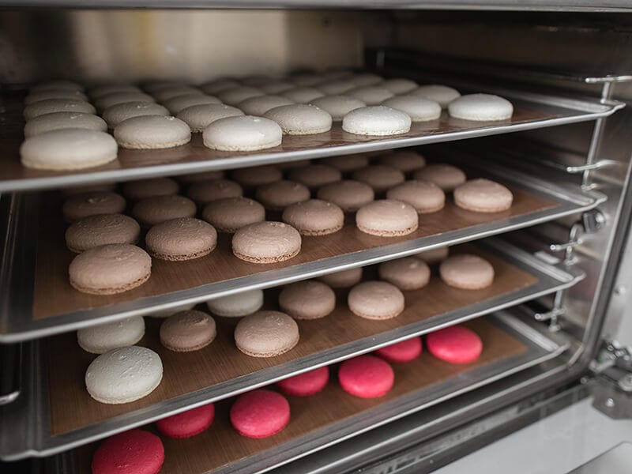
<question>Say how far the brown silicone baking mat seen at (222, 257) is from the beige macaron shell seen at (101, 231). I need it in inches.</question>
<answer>3 in</answer>
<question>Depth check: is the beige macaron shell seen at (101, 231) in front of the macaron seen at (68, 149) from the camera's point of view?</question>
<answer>no</answer>
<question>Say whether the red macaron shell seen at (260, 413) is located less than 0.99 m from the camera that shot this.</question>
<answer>yes</answer>
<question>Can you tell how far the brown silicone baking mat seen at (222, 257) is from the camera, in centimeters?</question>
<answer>50 cm</answer>
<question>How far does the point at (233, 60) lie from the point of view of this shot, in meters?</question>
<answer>0.66 m</answer>
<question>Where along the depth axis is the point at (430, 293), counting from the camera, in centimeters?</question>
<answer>60 cm</answer>
